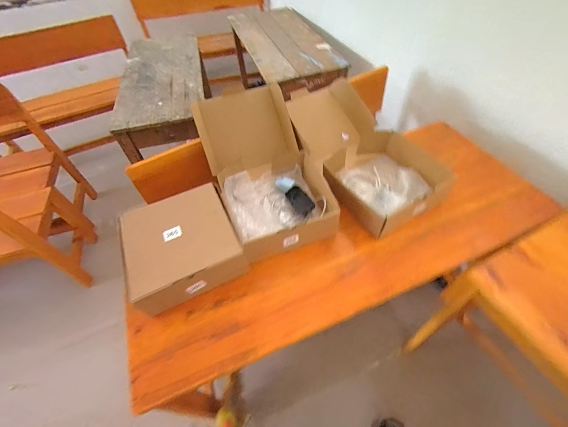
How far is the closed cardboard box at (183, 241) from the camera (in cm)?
69.8
